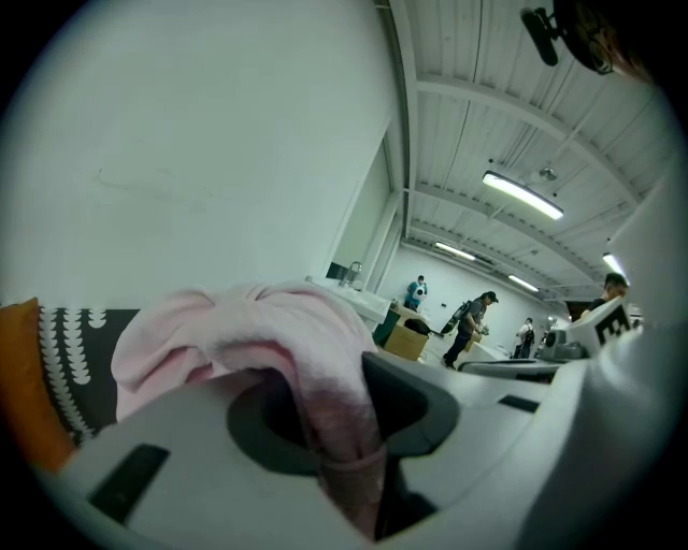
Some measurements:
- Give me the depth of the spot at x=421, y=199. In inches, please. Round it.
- 102 in
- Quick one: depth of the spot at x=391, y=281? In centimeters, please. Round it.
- 368 cm
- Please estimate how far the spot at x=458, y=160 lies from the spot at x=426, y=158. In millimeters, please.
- 419 mm
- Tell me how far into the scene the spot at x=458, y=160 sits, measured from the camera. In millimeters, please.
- 1506 mm
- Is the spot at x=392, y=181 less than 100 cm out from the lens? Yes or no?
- no
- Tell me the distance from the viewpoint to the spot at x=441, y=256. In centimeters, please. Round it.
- 341 cm
